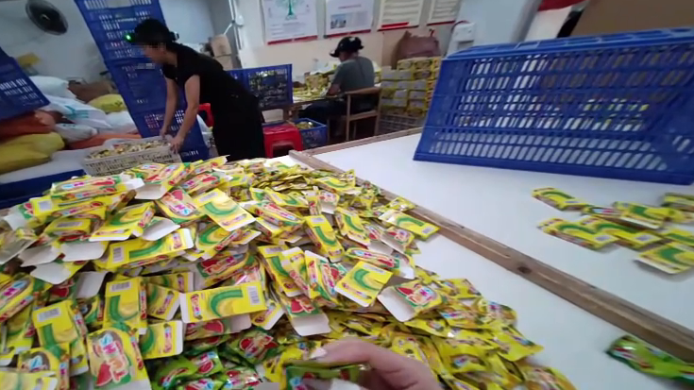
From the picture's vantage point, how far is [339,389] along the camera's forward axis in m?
0.19

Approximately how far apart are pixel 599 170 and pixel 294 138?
1692 mm

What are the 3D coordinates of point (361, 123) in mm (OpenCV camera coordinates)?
(96, -1090, 3811)

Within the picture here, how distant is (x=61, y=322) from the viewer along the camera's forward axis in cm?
28.0

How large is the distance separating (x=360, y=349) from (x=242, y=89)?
6.717ft

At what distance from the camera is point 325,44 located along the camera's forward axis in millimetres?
4496

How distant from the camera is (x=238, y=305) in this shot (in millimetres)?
383

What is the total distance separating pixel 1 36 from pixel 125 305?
5635mm

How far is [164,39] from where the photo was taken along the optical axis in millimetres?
1427

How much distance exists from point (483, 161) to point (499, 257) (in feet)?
2.08

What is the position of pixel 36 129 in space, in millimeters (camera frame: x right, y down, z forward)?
(-2426, -734, 1839)

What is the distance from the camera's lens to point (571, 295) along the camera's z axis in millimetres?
588

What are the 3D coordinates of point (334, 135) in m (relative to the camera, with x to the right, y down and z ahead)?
(-0.187, -0.836, 3.431)

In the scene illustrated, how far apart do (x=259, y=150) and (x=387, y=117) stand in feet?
6.28

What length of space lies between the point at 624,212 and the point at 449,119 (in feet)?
1.87

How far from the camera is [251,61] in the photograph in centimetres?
412.6

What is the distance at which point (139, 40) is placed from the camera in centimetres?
137.0

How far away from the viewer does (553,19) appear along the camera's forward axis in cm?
171.5
